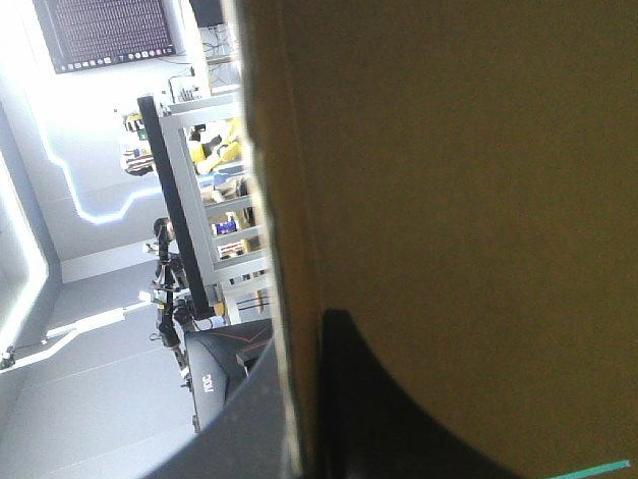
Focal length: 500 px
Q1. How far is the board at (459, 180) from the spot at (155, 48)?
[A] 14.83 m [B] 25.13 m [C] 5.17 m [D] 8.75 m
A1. [C]

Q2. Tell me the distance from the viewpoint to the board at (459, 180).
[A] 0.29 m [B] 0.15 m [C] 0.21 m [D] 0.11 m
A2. [B]

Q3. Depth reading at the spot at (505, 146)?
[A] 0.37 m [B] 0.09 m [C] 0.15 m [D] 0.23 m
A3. [C]

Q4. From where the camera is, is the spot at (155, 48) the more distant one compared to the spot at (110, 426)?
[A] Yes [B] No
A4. [A]

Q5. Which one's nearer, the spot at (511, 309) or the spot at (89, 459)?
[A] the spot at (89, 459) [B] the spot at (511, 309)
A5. [B]

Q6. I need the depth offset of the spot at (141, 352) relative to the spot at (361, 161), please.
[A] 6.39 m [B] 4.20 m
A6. [B]

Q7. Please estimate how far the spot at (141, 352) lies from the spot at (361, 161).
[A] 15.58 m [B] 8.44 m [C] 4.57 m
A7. [C]

